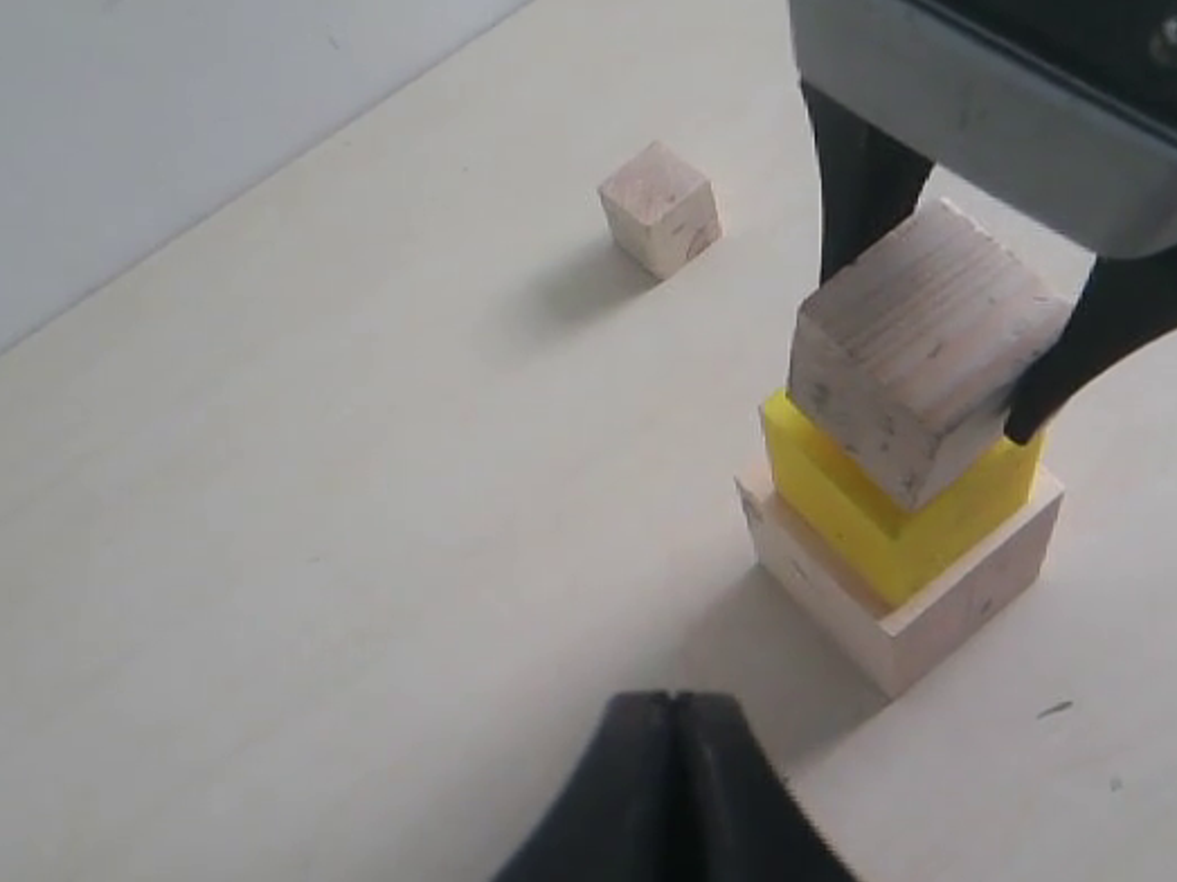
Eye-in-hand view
Operator: Does the large pale wood cube at column 912, row 349 stretch wider than 39 mm? Write 1 for yes and 0 for no.
Robot: 1
Operator: I'm about to grab the small wooden cube at column 658, row 203. How wide is it, in millimeters?
Robot: Approximately 53 mm.
Operator: Please compute the straight-line distance between the bright yellow cube at column 896, row 547 and the small wooden cube at column 658, row 203. Use millimeters.
Robot: Somewhere around 255 mm.
